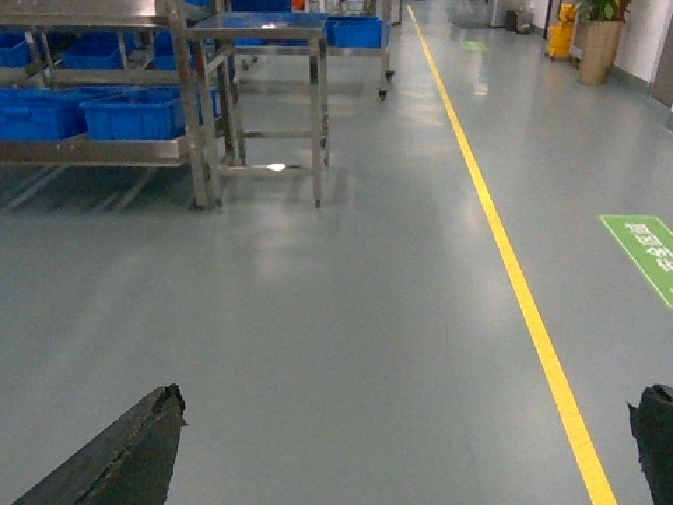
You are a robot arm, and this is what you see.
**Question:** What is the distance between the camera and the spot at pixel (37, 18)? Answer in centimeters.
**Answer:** 212.2

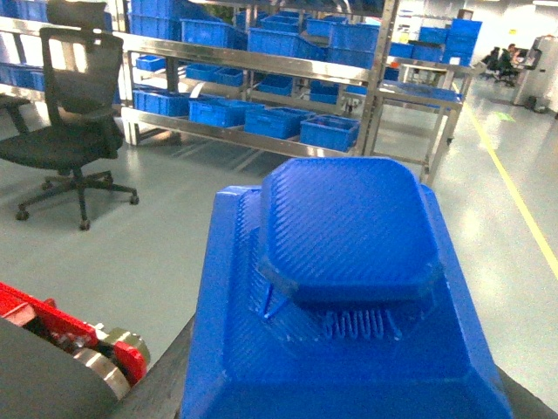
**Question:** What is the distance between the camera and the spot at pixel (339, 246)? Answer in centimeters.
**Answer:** 6.2

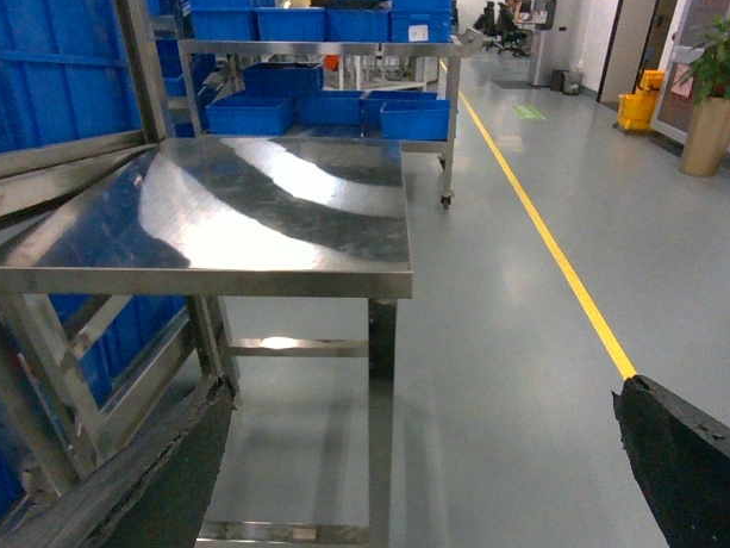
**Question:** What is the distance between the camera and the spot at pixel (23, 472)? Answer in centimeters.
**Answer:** 74.6

